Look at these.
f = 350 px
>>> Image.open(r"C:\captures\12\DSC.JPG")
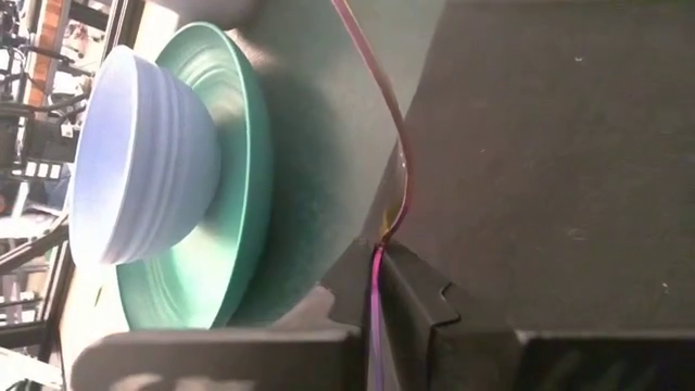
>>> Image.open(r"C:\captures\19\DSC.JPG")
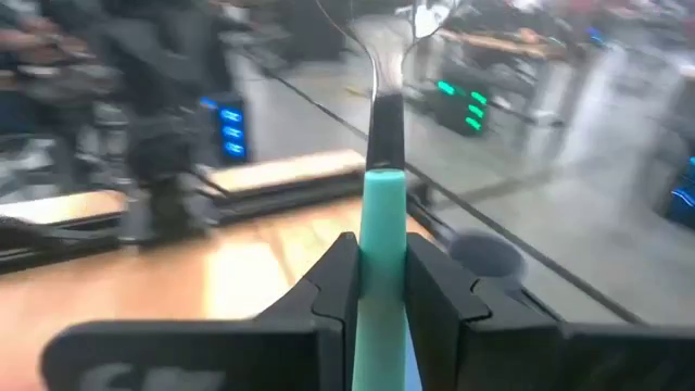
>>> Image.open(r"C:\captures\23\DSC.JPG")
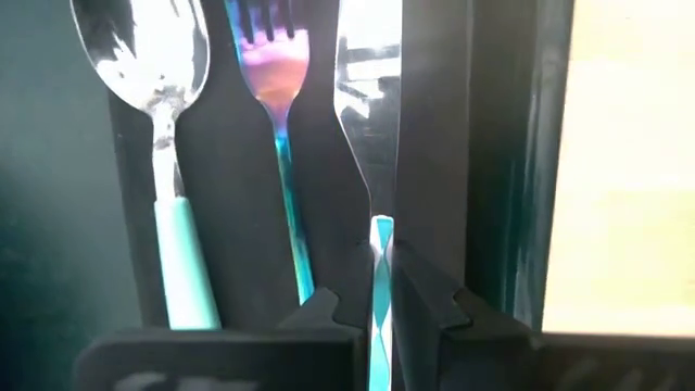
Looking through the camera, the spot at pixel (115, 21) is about 0.104 m away.
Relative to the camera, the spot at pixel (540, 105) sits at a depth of 0.106 m.
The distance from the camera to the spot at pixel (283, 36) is 0.111 m.
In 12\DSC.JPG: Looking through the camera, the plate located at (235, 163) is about 0.262 m away.
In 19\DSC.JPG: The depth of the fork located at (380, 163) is 0.099 m.
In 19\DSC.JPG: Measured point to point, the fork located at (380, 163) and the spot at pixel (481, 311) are 0.049 m apart.
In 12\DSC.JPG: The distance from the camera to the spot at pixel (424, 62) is 0.156 m.
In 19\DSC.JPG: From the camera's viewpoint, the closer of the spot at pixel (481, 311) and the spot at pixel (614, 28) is the spot at pixel (481, 311).
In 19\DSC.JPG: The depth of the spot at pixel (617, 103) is 3.608 m.
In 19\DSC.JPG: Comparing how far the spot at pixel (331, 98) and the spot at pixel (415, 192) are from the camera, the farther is the spot at pixel (331, 98).
